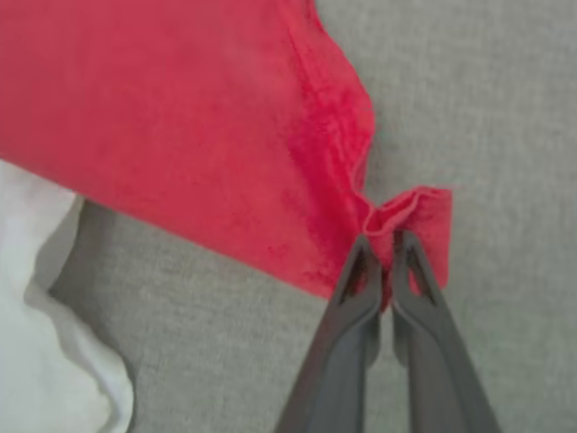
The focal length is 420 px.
the spot at (401, 157) camera depth = 14 cm
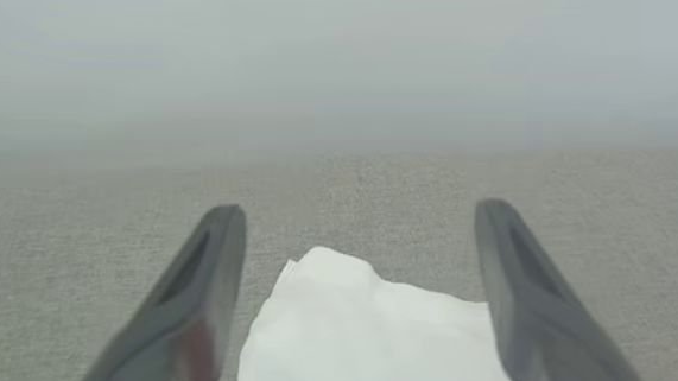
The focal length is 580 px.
the spot at (93, 318) camera depth = 28 cm
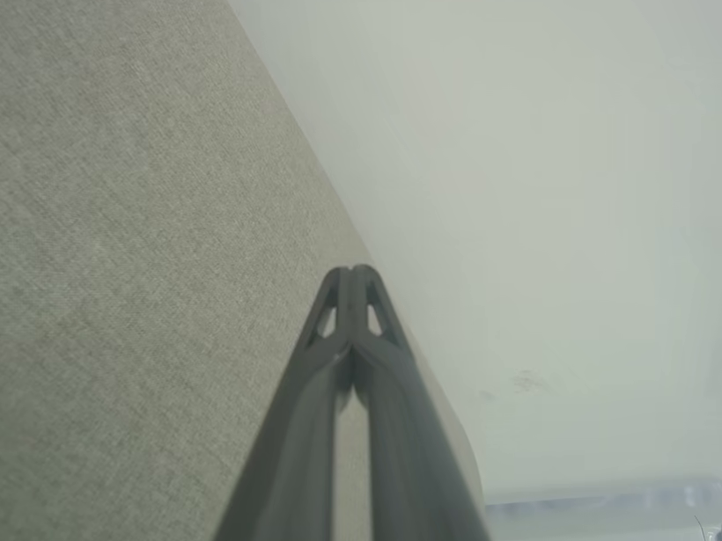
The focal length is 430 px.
the spot at (411, 58) camera depth = 53 cm
